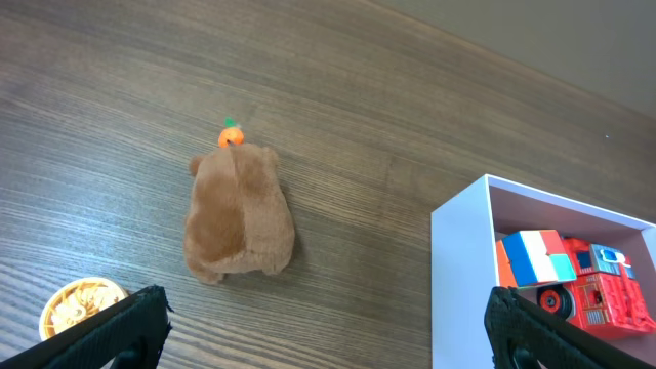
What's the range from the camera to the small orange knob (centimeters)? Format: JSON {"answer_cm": 28.3}
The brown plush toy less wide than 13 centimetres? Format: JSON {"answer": true}
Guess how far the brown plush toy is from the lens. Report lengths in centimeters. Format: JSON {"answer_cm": 21.8}
